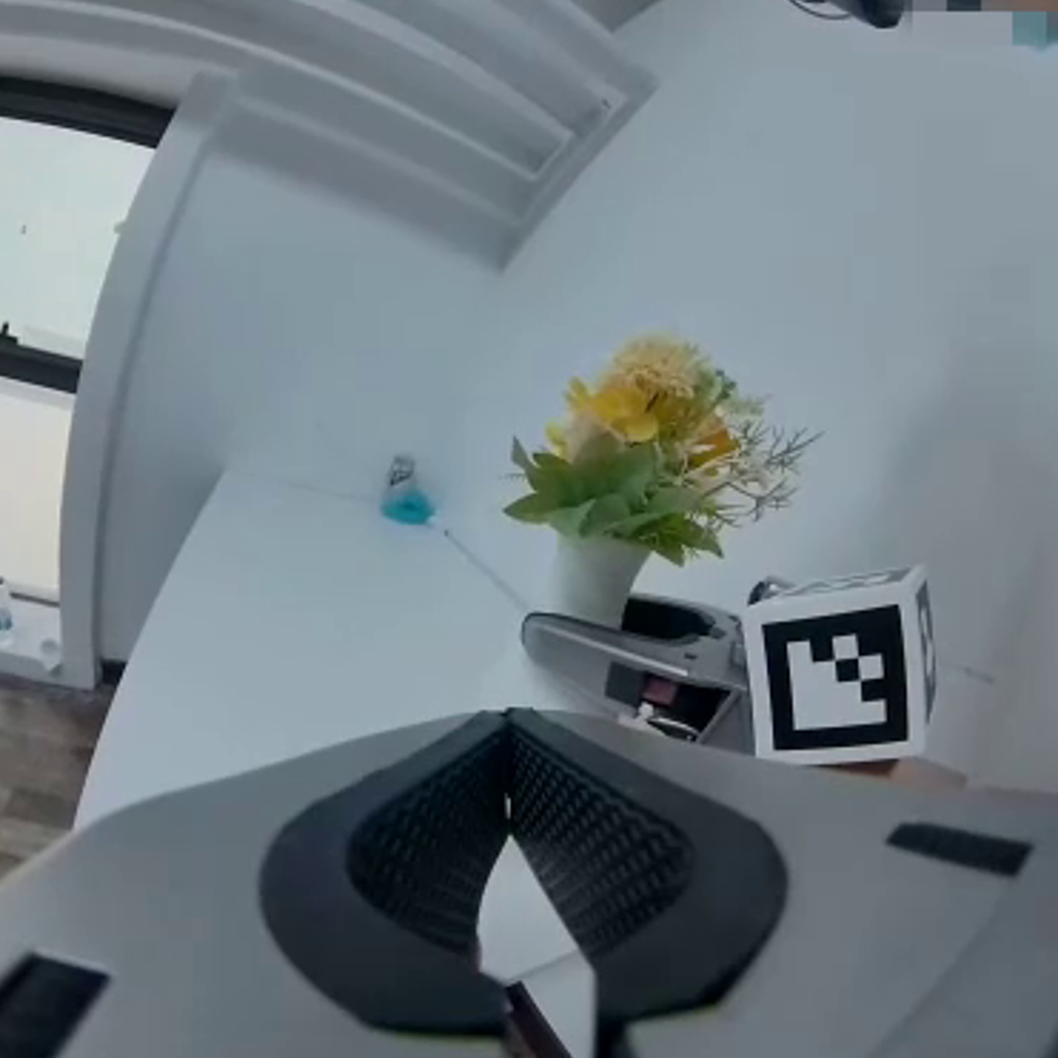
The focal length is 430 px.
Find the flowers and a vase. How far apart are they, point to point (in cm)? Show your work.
Flowers: pixel (654, 457), depth ≈ 19.8 cm
Vase: pixel (600, 580), depth ≈ 21.8 cm
Difference in the image plane ≈ 6.6 cm
Depth difference = 21.8 - 19.8 = 2.0 cm
Distance = sqrt(difference in the image plane^2 + depth difference^2) = sqrt(6.6^2 + 2.0^2) = 6.9 cm
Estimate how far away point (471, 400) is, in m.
1.14
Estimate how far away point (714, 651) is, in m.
0.18
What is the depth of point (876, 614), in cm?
11.1
